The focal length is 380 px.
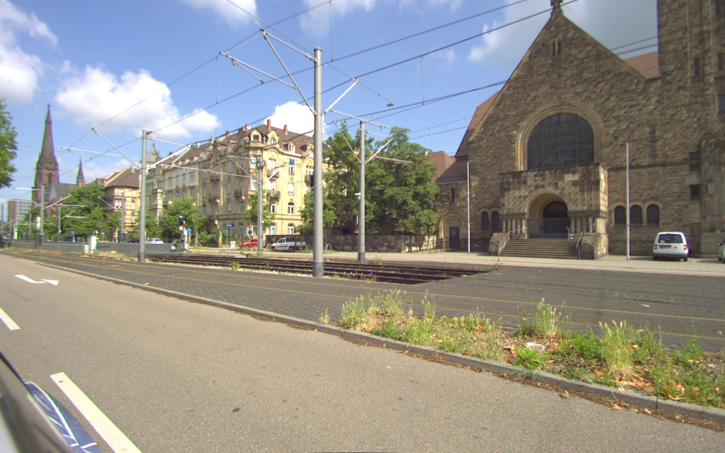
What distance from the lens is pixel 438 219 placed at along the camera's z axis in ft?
132

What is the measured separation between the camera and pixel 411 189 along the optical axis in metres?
35.1

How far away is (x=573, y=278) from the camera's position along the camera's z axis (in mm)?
11540

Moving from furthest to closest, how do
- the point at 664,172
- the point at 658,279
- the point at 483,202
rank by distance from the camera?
the point at 483,202
the point at 664,172
the point at 658,279

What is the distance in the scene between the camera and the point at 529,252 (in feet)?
94.3

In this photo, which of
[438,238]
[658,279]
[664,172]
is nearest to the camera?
[658,279]

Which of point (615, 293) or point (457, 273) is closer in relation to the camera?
point (615, 293)

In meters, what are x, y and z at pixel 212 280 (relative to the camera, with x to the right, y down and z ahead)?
(-4.46, 1.66, 11.62)

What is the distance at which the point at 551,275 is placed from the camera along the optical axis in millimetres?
12759

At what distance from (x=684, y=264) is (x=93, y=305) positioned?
28.2m

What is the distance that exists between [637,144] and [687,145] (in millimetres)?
2926

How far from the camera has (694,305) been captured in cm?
690

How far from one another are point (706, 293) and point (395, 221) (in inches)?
1070

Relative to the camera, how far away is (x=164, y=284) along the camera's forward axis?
10413mm

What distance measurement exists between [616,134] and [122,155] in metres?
35.1

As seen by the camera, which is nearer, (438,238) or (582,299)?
(582,299)

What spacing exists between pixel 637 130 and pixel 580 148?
4.06 meters

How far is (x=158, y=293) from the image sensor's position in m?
9.23

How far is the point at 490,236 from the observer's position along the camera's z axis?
36.3 m

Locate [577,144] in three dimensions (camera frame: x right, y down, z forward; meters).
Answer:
(18.94, -6.78, 32.31)

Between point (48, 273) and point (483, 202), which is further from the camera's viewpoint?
point (483, 202)

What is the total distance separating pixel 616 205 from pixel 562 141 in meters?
7.01

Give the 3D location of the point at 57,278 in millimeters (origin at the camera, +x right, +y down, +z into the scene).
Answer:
(-10473, 1830, 13207)
